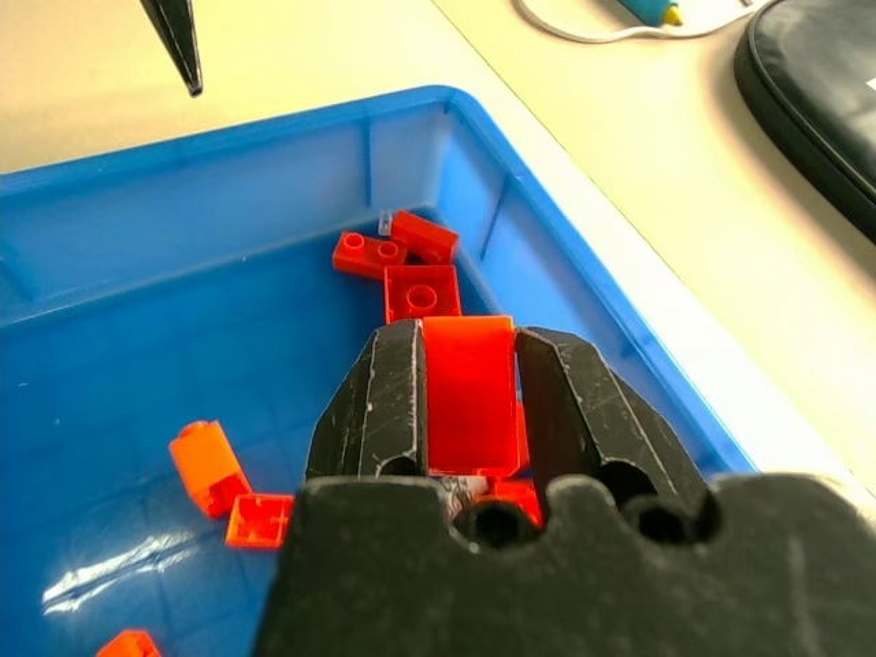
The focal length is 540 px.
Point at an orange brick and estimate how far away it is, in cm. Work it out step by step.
Pixel: (468, 392)
Opposite edges: (469, 317), (478, 473)
Span in the image = sqrt((478 - 469)^2 + (473 - 317)^2) = 156 px
Actual span ≈ 3.5 cm
Distance = focal length * actual span / span in the image = 540 * 3.5 / 156 = 12.1 cm
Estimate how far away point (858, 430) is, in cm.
22.0
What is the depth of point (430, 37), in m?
0.35
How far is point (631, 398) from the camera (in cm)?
7.4
